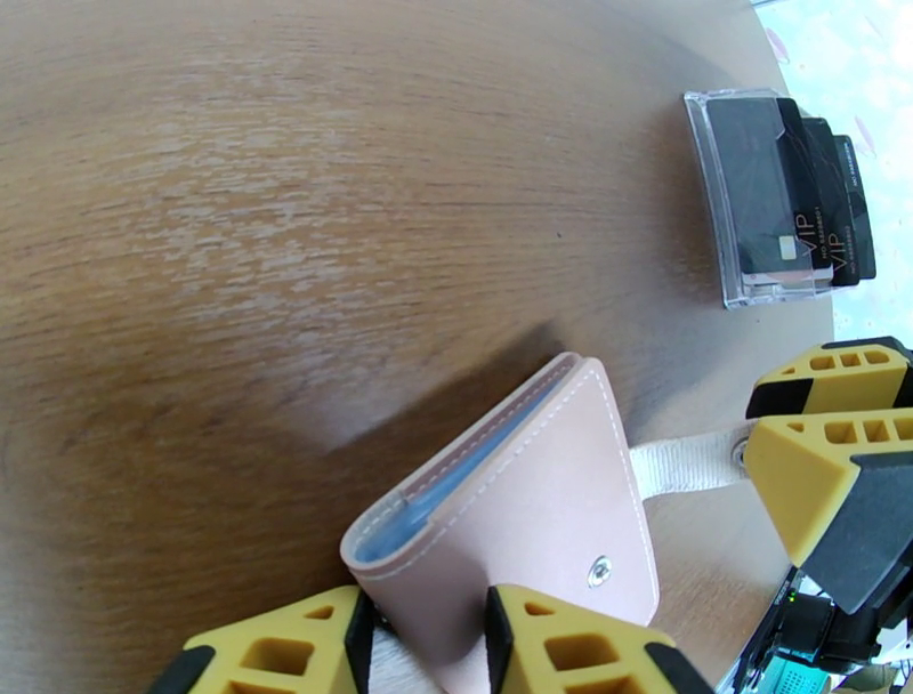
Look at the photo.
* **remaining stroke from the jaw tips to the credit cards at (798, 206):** 11.1 cm
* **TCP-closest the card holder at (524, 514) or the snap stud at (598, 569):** The card holder
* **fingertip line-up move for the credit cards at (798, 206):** Right: 15.8 cm, then up: 7.3 cm
